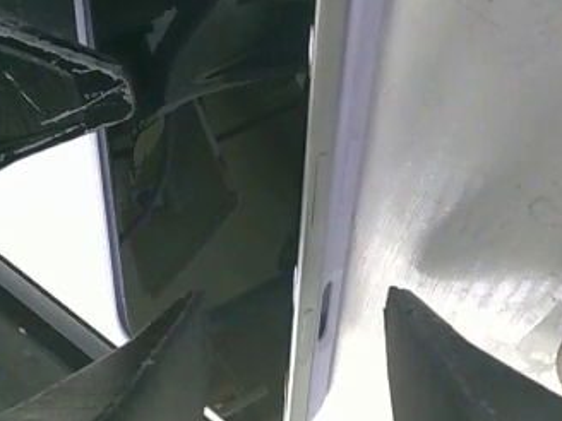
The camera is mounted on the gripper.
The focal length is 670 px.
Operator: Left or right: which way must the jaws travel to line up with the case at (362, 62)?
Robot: right
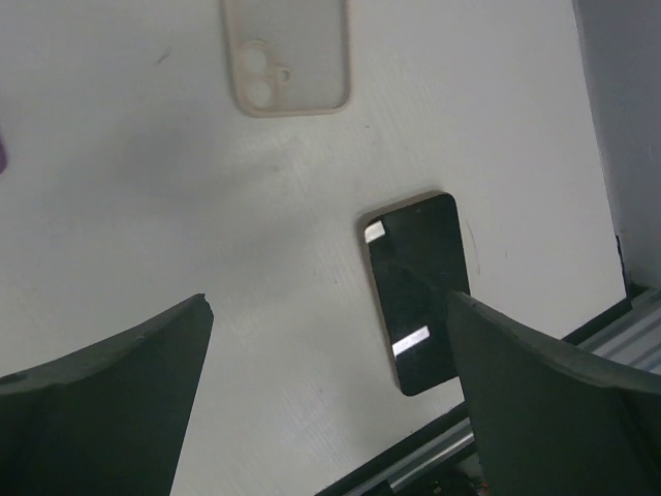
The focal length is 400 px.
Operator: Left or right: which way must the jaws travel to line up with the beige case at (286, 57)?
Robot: left
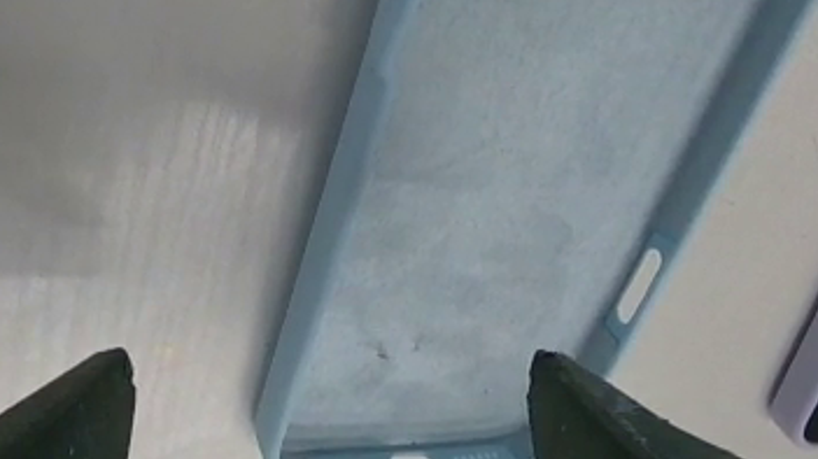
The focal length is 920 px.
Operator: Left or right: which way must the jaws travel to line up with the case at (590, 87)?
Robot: right
